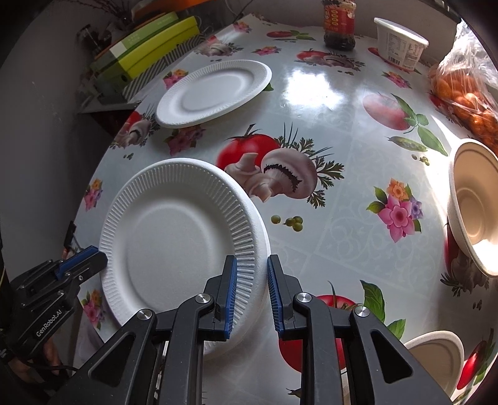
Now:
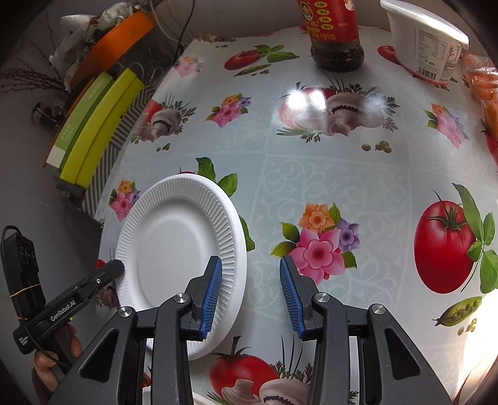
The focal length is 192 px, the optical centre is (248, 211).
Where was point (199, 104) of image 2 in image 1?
[246, 47]
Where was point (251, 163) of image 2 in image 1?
[277, 67]
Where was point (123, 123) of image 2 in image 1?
[177, 49]
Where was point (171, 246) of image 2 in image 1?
[216, 91]
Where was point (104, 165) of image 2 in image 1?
[152, 70]
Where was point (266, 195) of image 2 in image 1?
[284, 76]
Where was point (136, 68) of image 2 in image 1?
[197, 19]
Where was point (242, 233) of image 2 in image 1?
[270, 78]
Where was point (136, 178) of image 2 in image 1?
[190, 71]
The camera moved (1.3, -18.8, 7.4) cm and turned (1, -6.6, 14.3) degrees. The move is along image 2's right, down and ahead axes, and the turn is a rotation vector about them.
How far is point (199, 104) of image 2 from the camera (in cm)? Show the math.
Match in image 1: (246, 47)
Lens distortion: too large to triangulate
Estimated depth ≈ 23.4 cm
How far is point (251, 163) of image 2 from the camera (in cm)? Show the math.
Match in image 1: (277, 67)
Lens distortion: too large to triangulate
Estimated depth ≈ 16.4 cm
